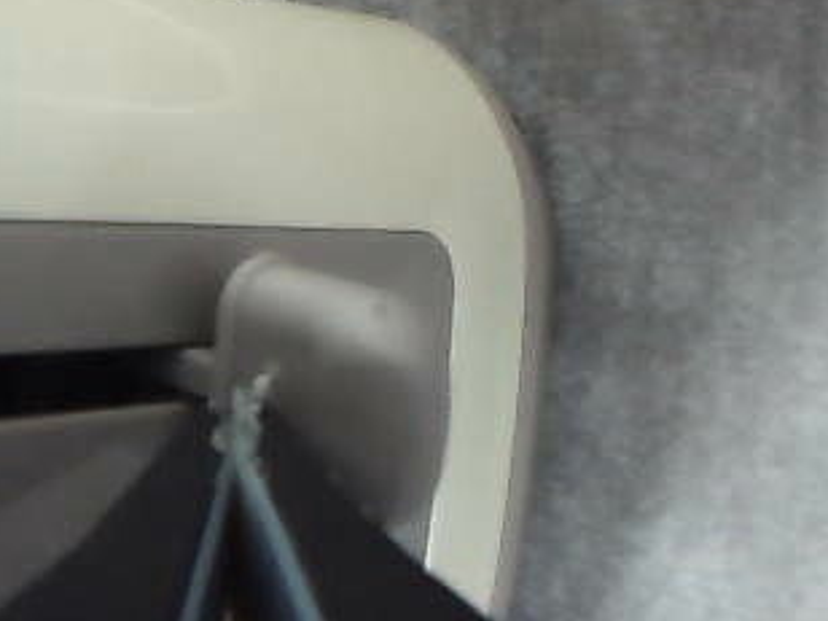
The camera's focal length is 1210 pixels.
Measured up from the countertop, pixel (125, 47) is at 98 millimeters.
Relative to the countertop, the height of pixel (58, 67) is 109 millimeters.
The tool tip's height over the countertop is 94 millimeters.
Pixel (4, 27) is 115 millimeters above the countertop.
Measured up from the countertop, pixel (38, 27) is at 110 millimeters.
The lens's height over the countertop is 186 millimeters.
